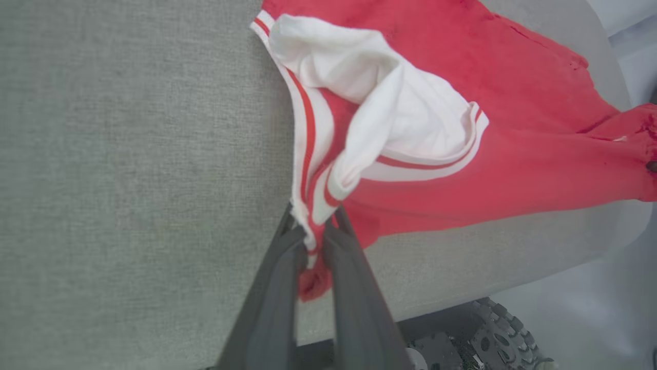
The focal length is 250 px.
<question>The surface at (x=54, y=235) is how far from the camera in cm?</question>
<answer>Approximately 12.3 centimeters</answer>
<question>What's the z-distance of the surface at (x=61, y=238) from the camera in cm?</question>
<answer>Approximately 12.4 centimeters</answer>
<question>Please compute the straight-line distance between the surface at (x=54, y=235) and the surface at (x=532, y=85). (Unit: cm)</question>
<answer>Approximately 42.4 centimeters</answer>
<question>What's the camera's distance to the surface at (x=498, y=245) in cm?</question>
<answer>Approximately 24.6 centimeters</answer>
<question>I want to know how far the surface at (x=61, y=238) is from the surface at (x=111, y=34). (Unit: cm)</question>
<answer>Approximately 11.9 centimeters</answer>
<question>Which one is deeper in the image, the surface at (x=560, y=235) or the surface at (x=111, y=34)?</question>
<answer>The surface at (x=560, y=235)</answer>
<question>Of the two, the surface at (x=155, y=161) and the surface at (x=532, y=85), which one is farther back?</question>
<answer>The surface at (x=532, y=85)</answer>
<question>Work out how far the surface at (x=155, y=161) is from the surface at (x=498, y=245). (Unit: cm)</question>
<answer>Approximately 29.8 centimeters</answer>
